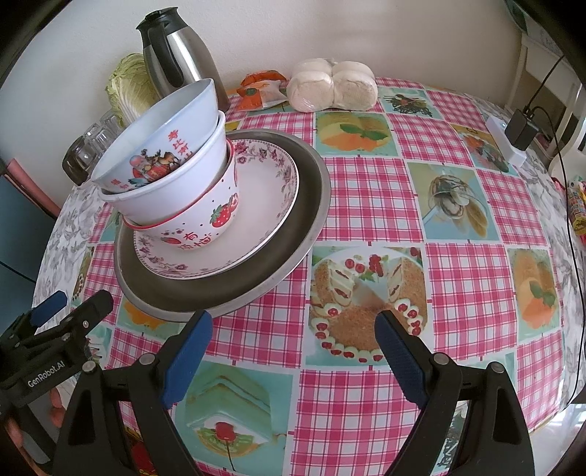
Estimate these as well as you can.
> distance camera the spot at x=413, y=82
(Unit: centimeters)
35.2 centimeters.
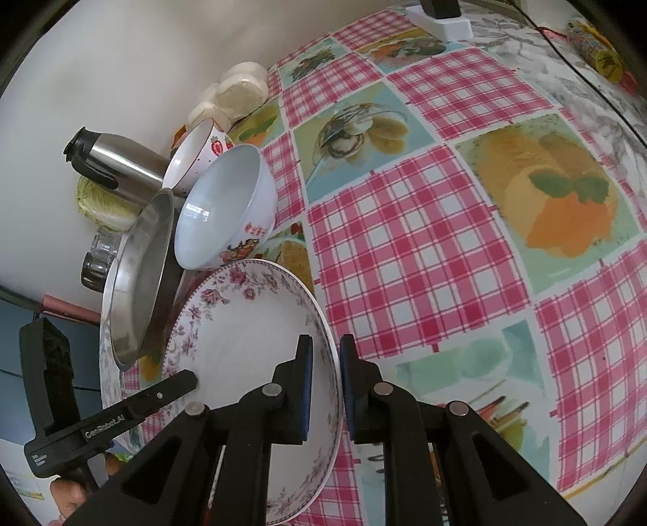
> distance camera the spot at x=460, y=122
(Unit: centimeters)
14.4 centimeters.
